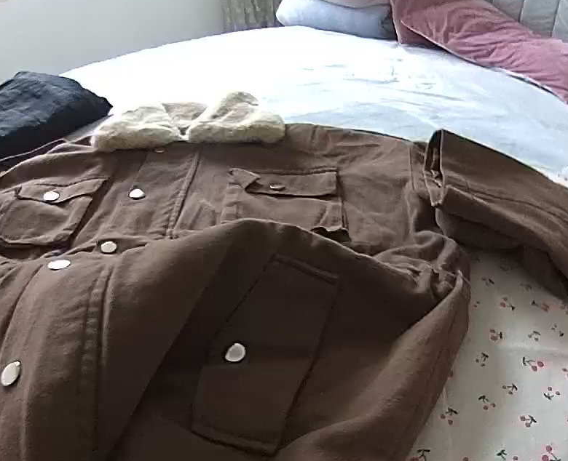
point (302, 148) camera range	0.553 m
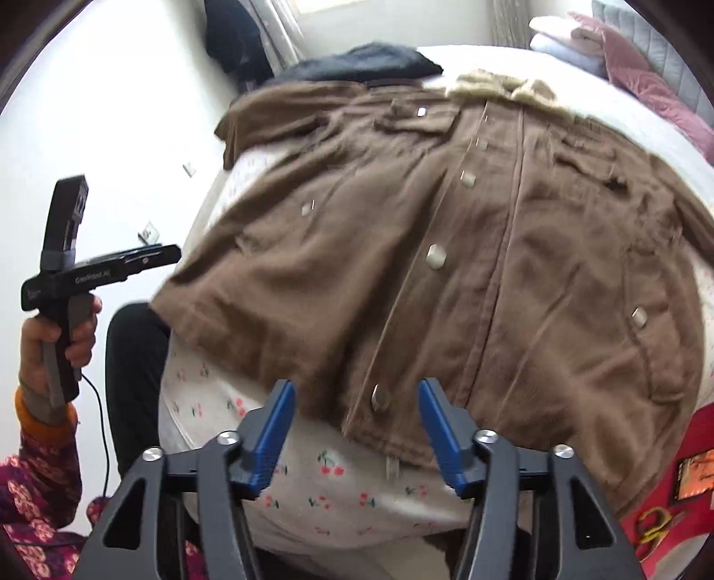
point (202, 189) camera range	1.140 m
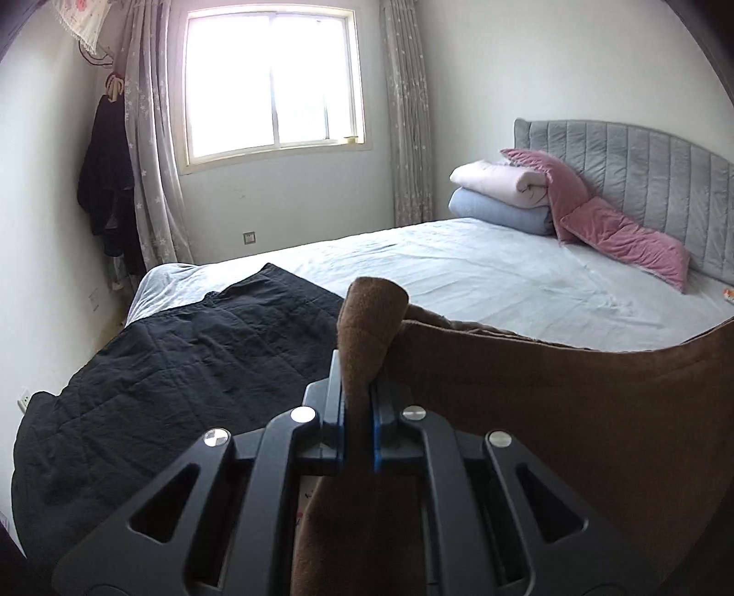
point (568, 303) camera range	0.555 m
